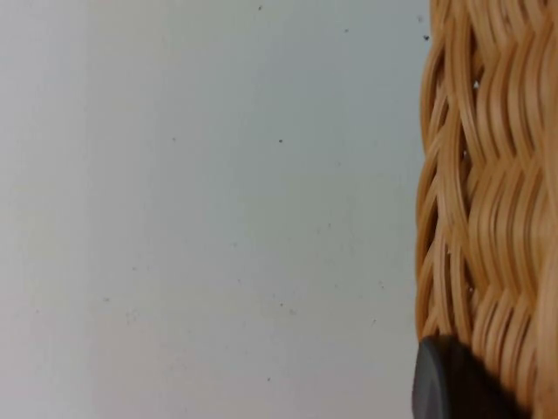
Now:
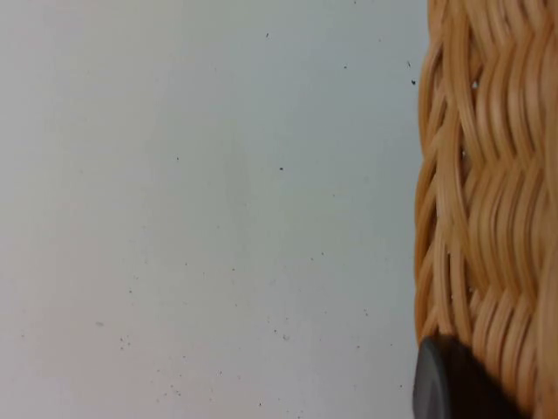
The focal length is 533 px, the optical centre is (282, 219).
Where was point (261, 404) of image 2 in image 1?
[275, 367]
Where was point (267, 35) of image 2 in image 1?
out of view
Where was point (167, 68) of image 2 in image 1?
[164, 43]
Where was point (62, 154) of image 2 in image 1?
[69, 133]
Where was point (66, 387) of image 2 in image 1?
[84, 347]
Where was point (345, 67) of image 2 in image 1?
[349, 21]
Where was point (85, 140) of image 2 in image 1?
[90, 119]
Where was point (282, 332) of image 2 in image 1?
[295, 295]
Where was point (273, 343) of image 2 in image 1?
[285, 307]
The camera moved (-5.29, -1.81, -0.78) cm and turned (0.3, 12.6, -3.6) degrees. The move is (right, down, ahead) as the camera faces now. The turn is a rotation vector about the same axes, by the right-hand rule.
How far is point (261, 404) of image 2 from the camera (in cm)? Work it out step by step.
Match in image 1: (275, 367)
Lens distortion: small
Corrected for the turn = (275, 367) rotated by (-0.3, -12.6, 3.6) degrees = (146, 370)
Disparity in x = 146 − 261 = -115 px
Pixels from centre = 146 − 282 = -136 px
Depth = (focal length × move right − pixels from centre × move ahead) ÷ disparity = (533 × (-5.29) − (-136) × (-0.78)) ÷ (-115) = (-2819.57 − 106.08) ÷ (-115) = -2925.65 ÷ (-115) = 25.4 cm
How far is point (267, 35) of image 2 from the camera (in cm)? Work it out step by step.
Match in image 1: out of view, so can't triangulate
Depth by eye ≈ 26.4 cm
